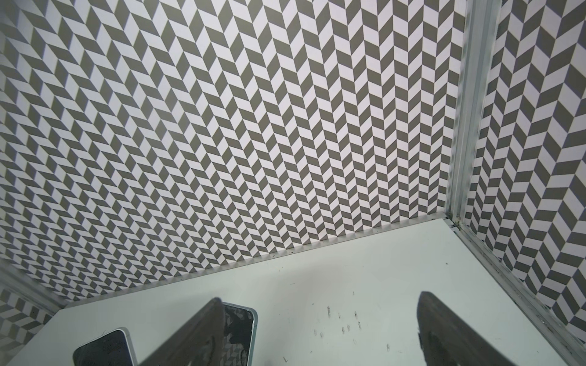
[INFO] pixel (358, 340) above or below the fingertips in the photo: below
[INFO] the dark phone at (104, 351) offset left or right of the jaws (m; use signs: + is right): -0.293
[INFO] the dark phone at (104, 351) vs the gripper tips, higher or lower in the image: lower
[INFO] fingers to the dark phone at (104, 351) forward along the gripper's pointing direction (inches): 4.0
